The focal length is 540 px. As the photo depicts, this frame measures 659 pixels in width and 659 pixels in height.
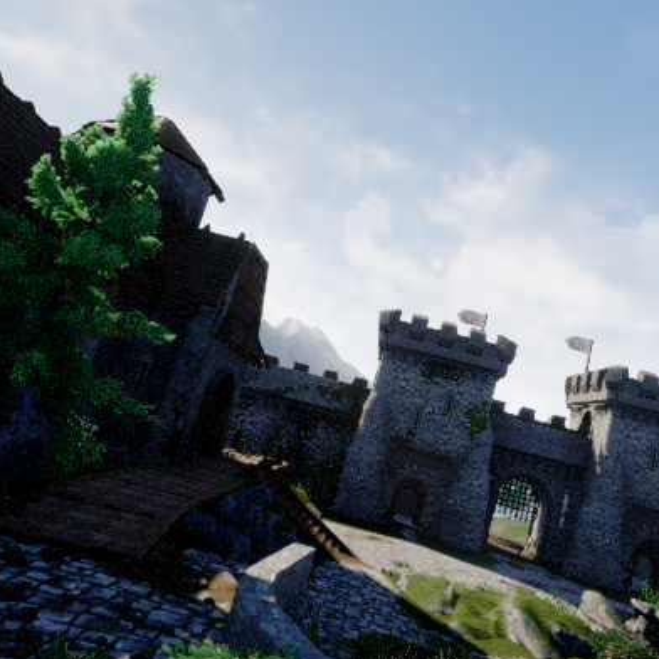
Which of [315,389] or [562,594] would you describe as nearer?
[562,594]

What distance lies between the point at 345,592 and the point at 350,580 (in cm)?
136

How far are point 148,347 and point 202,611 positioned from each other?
13.8 metres

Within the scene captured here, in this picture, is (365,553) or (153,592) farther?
(365,553)

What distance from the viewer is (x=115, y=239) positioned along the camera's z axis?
12557 mm

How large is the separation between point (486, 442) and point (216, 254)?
3038 cm

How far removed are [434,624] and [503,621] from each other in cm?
252

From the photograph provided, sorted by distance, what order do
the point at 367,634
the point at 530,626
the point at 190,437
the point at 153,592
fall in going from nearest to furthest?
the point at 153,592 < the point at 367,634 < the point at 530,626 < the point at 190,437

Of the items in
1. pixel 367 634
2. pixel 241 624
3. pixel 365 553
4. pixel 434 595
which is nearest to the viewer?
pixel 241 624

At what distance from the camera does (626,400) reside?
42.5 metres

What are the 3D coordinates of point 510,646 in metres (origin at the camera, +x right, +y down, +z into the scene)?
(5.23, 9.09, 15.08)

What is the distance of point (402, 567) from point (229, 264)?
63.4 feet

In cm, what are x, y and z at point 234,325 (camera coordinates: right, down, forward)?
(-363, -17, 2189)

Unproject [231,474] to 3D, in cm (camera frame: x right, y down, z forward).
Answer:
(-357, 548, 2093)

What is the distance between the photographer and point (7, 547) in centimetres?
908

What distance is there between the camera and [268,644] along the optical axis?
634cm

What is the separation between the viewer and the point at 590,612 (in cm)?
1798

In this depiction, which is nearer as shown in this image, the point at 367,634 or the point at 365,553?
the point at 367,634

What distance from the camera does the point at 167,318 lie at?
20.9 m

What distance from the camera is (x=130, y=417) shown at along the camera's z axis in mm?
20396

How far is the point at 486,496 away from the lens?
4295 cm

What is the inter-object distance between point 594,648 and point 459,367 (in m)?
30.1

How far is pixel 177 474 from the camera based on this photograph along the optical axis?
1825 cm
